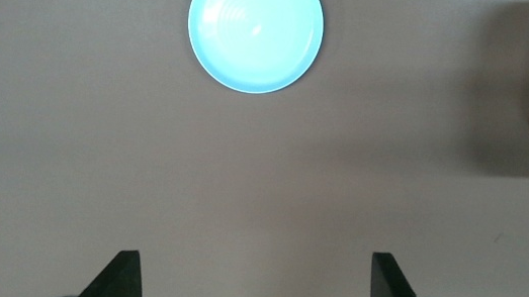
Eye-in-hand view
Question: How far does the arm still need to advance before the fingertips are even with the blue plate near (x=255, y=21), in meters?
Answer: About 0.400 m.

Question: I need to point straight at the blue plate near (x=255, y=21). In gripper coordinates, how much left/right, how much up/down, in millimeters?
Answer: Left 25 mm, up 174 mm.

